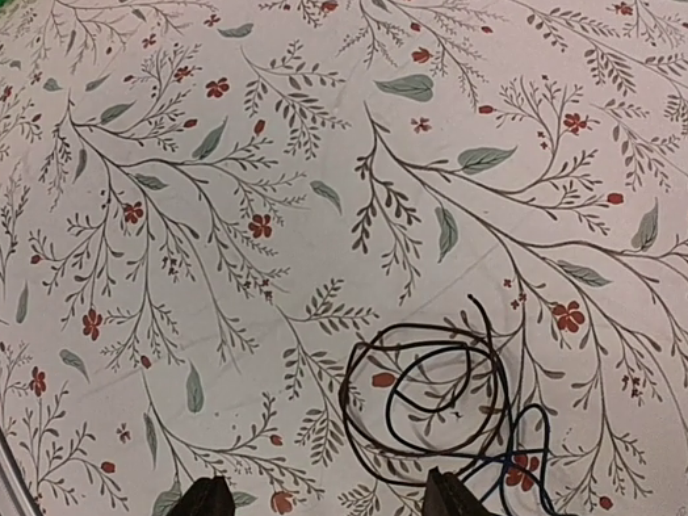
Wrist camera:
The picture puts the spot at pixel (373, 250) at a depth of 0.221 m.
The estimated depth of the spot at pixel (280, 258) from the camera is 0.228 m.
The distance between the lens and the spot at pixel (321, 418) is 0.204 m.
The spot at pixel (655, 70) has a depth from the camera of 0.216 m.
